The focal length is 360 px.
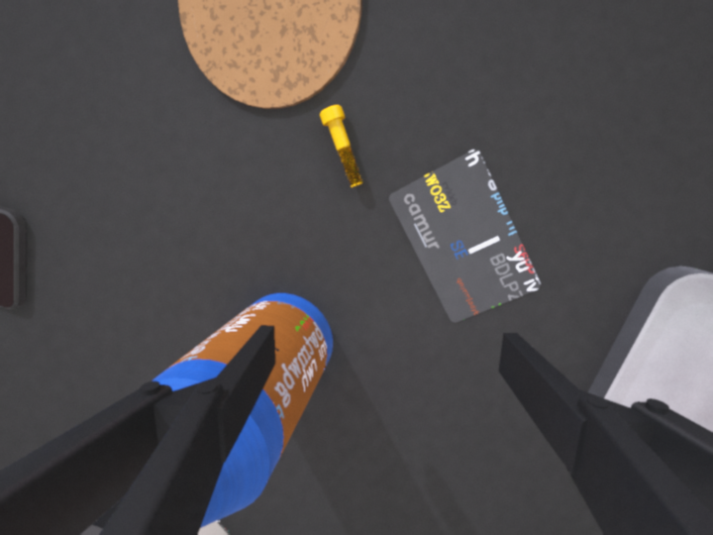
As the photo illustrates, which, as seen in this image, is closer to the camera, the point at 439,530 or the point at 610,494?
the point at 610,494

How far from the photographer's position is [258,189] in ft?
0.71

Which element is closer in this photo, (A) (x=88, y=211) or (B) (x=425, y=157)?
(B) (x=425, y=157)

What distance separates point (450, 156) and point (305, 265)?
4.17 inches

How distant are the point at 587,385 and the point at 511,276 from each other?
3.21 inches

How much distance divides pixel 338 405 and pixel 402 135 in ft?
0.59

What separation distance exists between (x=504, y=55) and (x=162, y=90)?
7.56 inches

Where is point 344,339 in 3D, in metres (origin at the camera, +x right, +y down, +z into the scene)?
(-0.008, 0.047, 0.231)

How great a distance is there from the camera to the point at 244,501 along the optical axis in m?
0.14

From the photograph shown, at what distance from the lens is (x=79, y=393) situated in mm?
285

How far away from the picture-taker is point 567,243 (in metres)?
0.19

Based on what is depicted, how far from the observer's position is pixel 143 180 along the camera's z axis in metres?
0.23

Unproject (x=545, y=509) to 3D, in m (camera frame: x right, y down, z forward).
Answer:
(0.125, 0.161, 0.236)

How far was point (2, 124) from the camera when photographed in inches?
9.31

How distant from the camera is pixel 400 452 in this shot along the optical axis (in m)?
0.24

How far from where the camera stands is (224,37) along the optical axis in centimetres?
19.4

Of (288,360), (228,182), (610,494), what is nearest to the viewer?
(610,494)
